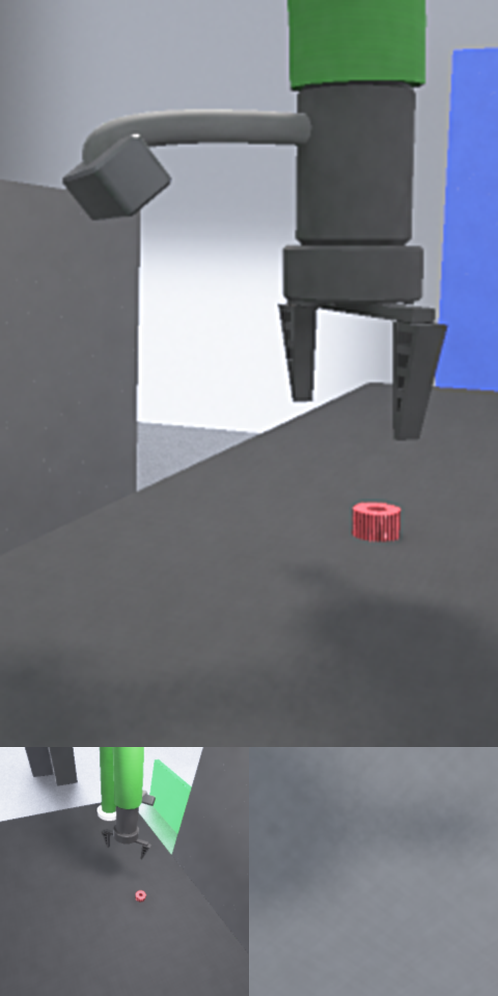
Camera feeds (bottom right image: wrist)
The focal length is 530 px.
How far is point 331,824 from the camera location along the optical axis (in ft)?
0.653

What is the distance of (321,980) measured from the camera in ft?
0.812

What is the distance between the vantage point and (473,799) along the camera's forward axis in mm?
193

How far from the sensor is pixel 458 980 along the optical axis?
0.810 ft
